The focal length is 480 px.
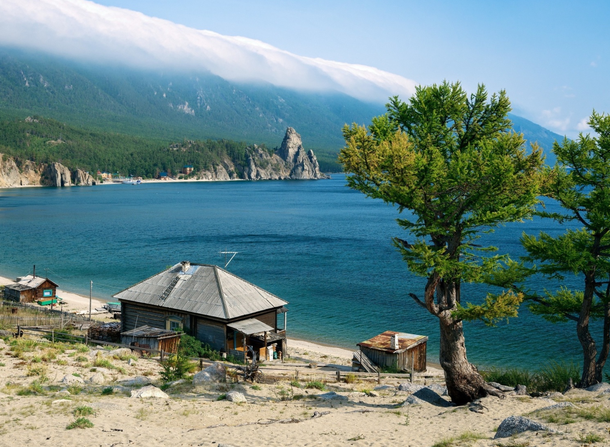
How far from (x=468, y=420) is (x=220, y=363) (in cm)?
1198

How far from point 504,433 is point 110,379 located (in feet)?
47.7

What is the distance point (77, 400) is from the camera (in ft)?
48.8

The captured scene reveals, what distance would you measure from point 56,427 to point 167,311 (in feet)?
52.2

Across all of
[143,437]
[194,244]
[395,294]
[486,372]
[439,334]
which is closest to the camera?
[143,437]

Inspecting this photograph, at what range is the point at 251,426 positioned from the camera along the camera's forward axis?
13.0 m

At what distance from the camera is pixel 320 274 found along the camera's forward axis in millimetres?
56510

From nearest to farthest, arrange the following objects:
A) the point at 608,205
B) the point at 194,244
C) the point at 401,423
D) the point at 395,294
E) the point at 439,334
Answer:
the point at 401,423, the point at 608,205, the point at 439,334, the point at 395,294, the point at 194,244

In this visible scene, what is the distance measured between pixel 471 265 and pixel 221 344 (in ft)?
50.9

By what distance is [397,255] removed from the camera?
67145 millimetres

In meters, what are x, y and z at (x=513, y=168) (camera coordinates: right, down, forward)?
(6.21, -1.63, 14.47)

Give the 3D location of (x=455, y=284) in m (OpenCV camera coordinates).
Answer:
(5.24, 2.13, 16.91)

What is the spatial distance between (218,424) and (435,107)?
40.2ft

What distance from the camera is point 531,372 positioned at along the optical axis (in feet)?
94.3

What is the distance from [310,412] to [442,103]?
36.5ft

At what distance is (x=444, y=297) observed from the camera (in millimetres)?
16681

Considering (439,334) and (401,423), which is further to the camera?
(439,334)

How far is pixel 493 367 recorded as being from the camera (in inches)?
1195

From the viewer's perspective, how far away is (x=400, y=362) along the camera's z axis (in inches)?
1045

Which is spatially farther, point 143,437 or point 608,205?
point 608,205

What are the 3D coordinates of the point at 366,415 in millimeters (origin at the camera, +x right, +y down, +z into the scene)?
(1894, 5892, 14783)

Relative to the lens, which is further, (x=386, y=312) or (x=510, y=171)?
(x=386, y=312)

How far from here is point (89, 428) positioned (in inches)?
474
